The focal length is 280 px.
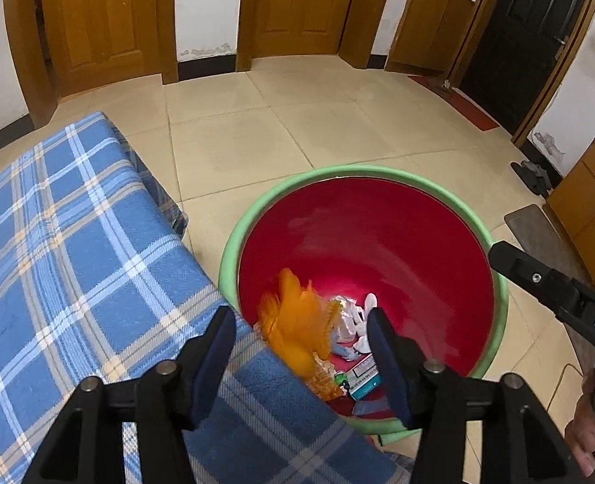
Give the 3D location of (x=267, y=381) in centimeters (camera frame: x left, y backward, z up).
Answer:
(1.6, -13.4, -7.2)

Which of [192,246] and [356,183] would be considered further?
[192,246]

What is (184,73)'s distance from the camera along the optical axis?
133.7 centimetres

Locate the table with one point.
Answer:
(56, 266)

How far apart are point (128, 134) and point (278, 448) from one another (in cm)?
135.7

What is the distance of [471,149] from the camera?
1.405 m

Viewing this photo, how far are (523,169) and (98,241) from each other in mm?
2075

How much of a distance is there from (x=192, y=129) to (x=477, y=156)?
1561mm

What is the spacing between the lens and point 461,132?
149.7cm

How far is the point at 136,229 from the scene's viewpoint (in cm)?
17.3

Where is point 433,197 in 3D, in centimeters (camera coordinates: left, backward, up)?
(-14.0, -26.4, 4.6)

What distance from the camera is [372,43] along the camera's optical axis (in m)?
1.623

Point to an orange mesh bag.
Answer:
(293,327)

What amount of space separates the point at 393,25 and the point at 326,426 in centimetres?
228.5

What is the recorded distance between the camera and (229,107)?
1237 millimetres

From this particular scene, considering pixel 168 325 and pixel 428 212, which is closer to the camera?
pixel 168 325

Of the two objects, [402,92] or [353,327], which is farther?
[402,92]

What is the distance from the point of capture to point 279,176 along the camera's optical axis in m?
1.014

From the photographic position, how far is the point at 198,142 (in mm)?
1070
